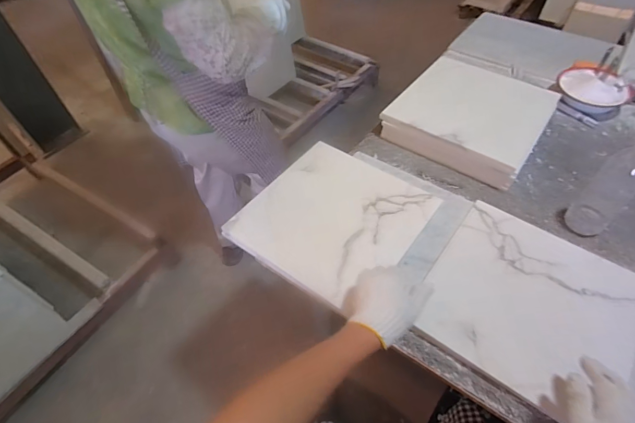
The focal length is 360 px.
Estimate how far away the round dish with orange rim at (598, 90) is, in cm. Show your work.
Edge pixels: (560, 74), (622, 106)
Actual size ≈ 17.7 cm
Size in the image = sqrt((622 - 560)^2 + (106 - 74)^2) = 70 px
Depth = focal length * actual size / size in the image = 360 * 17.7 / 70 = 91.0 cm
